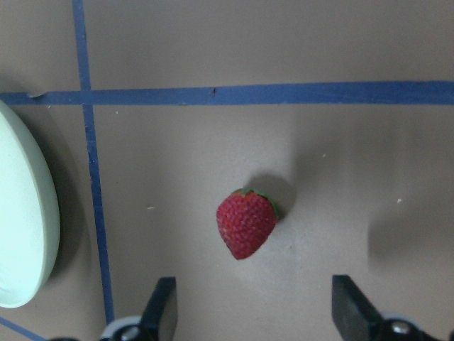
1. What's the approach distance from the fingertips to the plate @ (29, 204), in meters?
about 0.107 m
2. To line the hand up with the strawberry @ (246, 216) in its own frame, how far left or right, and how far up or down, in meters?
0.003 m to the left, then 0.034 m up
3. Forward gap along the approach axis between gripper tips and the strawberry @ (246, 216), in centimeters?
about 1.0 cm
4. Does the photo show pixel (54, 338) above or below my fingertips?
below
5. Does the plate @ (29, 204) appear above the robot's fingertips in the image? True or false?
true
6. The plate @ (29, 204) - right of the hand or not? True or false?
false
